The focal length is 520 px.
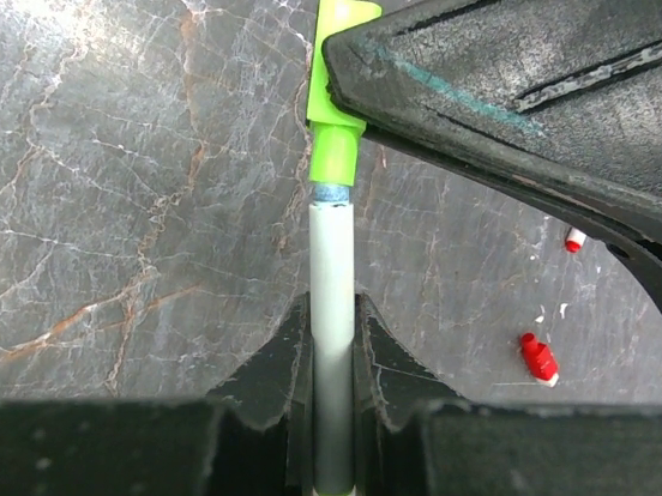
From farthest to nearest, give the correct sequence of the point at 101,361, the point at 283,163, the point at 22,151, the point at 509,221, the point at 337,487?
the point at 509,221 → the point at 283,163 → the point at 101,361 → the point at 22,151 → the point at 337,487

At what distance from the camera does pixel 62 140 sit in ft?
0.59

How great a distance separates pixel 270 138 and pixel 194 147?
3.3 centimetres

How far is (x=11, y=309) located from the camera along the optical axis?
17.6 cm

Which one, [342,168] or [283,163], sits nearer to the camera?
[342,168]

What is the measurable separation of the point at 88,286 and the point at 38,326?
20 millimetres

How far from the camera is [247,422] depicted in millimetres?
38

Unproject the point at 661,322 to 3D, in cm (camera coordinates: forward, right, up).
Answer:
(42.2, 27.4, -6.2)

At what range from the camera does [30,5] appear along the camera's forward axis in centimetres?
17.0

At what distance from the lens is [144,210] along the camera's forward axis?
19.6 cm

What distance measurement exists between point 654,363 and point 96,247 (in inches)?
17.09

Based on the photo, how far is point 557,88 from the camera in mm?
95

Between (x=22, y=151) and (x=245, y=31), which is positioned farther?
(x=245, y=31)

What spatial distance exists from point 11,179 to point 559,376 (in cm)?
33.7

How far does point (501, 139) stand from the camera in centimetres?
9.5

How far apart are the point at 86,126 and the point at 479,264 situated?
21.1cm

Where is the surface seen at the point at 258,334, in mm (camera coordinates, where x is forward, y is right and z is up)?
(227, -31, -38)

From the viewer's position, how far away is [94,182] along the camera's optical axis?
186mm

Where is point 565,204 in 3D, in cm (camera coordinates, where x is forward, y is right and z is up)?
(10.9, 5.0, 0.9)

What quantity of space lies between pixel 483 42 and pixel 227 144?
13.4 centimetres

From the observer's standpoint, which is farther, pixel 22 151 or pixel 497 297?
pixel 497 297

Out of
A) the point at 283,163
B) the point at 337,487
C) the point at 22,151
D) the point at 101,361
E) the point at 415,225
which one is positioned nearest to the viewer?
the point at 337,487

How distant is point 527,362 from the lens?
1.066 ft
